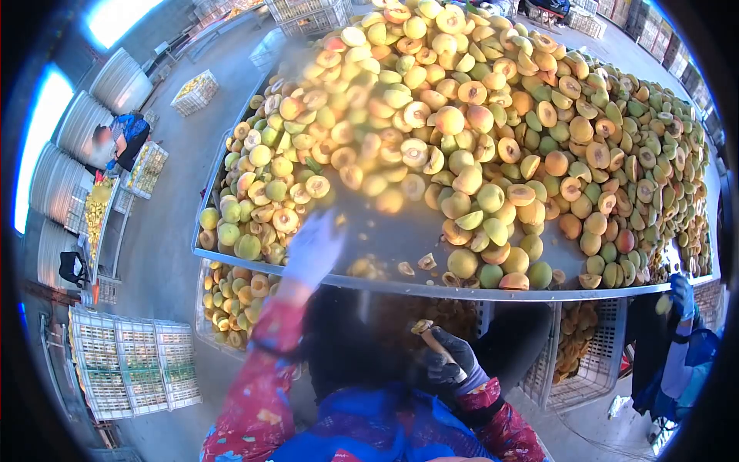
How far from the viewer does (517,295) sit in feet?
1.263

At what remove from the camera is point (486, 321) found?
53.0cm

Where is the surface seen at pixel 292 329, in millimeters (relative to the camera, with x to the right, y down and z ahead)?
(-131, 153, 333)

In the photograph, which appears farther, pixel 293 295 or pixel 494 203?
pixel 494 203

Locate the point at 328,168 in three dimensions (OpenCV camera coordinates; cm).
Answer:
(-13.0, -17.1, 61.2)

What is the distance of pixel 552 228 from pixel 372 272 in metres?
0.446

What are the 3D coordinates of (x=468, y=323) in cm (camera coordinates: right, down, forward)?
(26.7, 26.4, 61.0)

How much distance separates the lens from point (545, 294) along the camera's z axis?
14.74 inches

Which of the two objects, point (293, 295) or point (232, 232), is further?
point (232, 232)

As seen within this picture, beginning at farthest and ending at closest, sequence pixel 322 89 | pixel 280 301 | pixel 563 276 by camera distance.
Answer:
pixel 322 89, pixel 563 276, pixel 280 301

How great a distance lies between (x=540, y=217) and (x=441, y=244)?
0.768 feet

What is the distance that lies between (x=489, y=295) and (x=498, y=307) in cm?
16.7

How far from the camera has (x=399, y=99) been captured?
468 millimetres

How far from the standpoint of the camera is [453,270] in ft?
1.487

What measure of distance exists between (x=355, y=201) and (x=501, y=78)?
478 mm

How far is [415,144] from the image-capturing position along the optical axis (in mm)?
474

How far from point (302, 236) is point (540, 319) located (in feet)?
1.686

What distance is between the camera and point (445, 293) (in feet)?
1.361

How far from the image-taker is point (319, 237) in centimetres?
36.1

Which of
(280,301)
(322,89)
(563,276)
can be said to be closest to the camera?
(280,301)

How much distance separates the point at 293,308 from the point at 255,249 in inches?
9.65

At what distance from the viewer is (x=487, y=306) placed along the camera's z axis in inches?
21.31

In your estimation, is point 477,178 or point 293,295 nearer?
point 293,295
